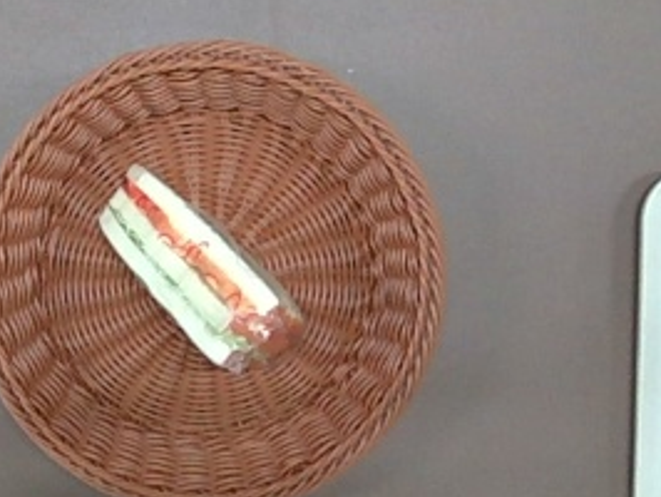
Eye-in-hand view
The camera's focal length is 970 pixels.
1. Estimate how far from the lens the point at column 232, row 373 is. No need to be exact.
roughly 62 centimeters
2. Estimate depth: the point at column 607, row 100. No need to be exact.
roughly 66 centimeters
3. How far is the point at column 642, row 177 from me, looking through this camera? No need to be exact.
roughly 67 centimeters
